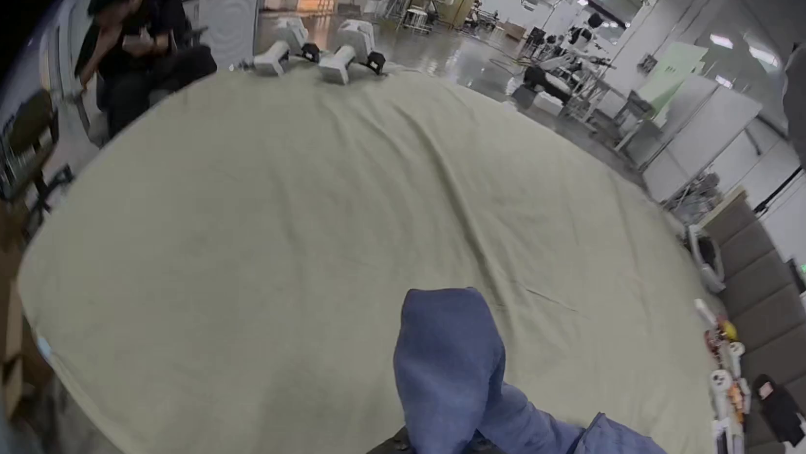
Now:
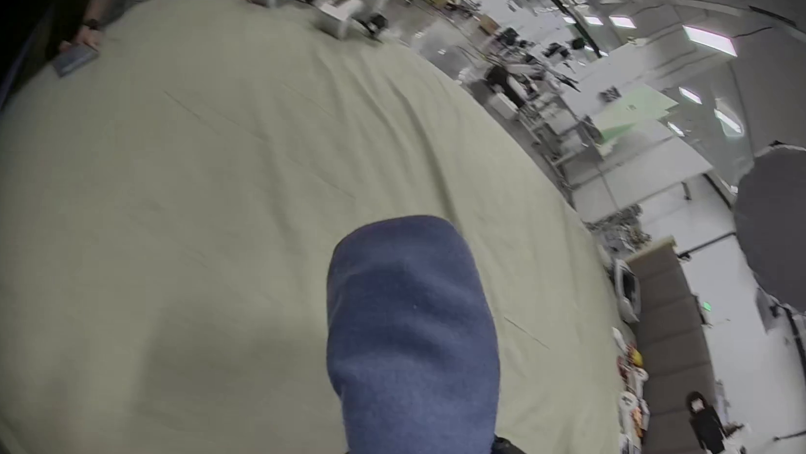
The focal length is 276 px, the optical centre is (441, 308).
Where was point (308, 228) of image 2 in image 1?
[313, 233]
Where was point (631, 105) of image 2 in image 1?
[668, 66]
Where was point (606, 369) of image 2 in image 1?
[690, 347]
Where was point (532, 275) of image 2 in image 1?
[569, 247]
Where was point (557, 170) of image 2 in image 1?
[621, 155]
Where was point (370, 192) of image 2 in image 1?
[370, 197]
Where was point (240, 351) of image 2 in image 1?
[254, 323]
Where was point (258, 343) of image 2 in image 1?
[268, 317]
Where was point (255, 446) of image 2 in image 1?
[256, 394]
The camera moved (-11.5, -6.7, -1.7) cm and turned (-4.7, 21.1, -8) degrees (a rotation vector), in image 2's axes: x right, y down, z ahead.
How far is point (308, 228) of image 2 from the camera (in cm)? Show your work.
In image 1: (313, 233)
Lens distortion: too large to triangulate
Estimated depth ≈ 24.9 cm
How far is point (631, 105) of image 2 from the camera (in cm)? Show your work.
In image 1: (668, 66)
Lens distortion: too large to triangulate
Estimated depth ≈ 266.7 cm
